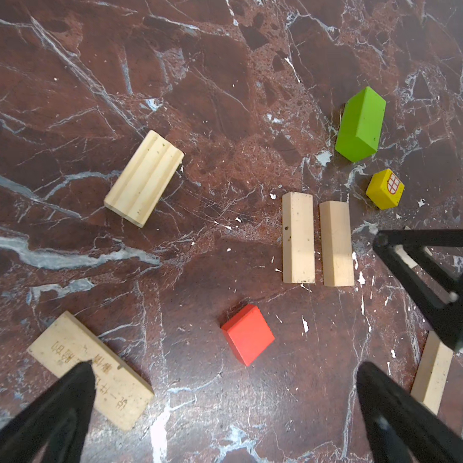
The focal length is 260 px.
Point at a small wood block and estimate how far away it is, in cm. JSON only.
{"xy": [66, 344], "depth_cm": 15.3}
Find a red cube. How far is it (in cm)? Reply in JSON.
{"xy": [248, 335], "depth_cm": 19.7}
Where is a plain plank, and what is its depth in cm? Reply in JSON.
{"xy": [431, 377], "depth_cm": 27.3}
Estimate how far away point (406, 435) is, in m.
0.068
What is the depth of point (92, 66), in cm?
19.3
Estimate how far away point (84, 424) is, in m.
0.088
